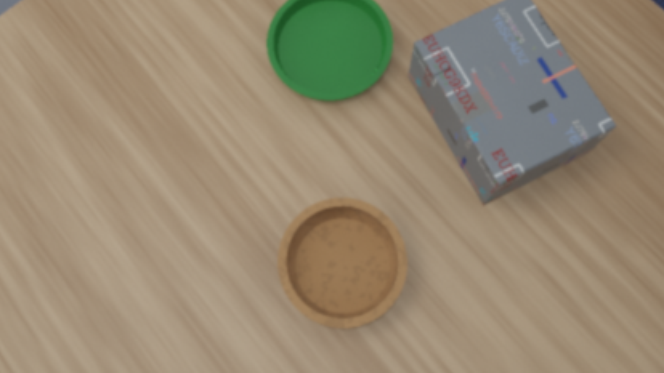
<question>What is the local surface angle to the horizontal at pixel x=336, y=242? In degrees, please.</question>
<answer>0</answer>
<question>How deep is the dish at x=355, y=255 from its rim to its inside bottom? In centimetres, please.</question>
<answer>1.4</answer>
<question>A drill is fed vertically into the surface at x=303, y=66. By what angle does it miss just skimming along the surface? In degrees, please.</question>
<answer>90</answer>
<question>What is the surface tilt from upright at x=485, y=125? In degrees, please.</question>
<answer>90</answer>
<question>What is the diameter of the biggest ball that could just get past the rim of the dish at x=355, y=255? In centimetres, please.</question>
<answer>5.5</answer>
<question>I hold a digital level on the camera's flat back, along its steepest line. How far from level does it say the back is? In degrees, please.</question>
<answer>14</answer>
